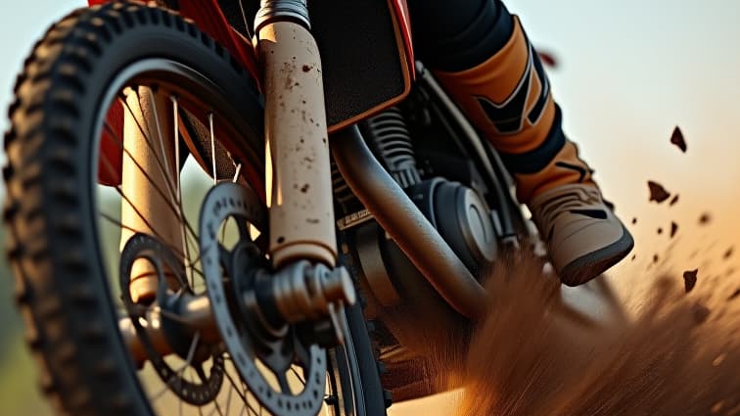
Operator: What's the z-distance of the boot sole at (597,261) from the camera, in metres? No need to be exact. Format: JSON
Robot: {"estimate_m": 2.1}
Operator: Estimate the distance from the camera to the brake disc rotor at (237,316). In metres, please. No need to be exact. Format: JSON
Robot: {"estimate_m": 1.6}
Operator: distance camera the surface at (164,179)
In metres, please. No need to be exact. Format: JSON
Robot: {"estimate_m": 1.8}
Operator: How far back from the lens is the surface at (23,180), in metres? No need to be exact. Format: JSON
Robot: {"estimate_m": 1.4}
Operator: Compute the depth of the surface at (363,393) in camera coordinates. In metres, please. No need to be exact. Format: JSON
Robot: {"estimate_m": 1.8}
